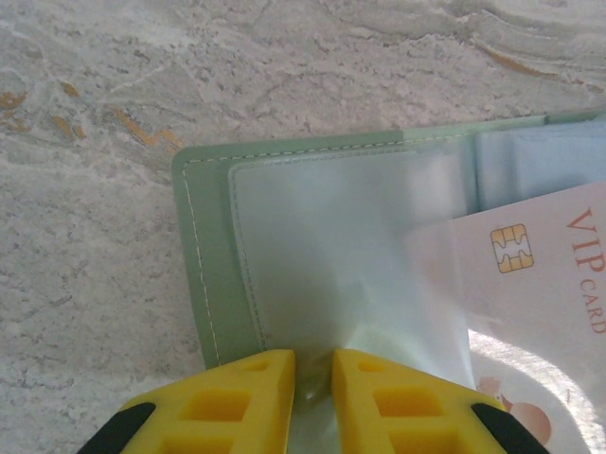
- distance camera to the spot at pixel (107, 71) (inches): 3.7
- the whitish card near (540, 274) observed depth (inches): 3.6
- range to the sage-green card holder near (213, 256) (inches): 3.7
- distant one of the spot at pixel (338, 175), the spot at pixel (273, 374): spot at pixel (338, 175)
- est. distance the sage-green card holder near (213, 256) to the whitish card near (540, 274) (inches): 3.2
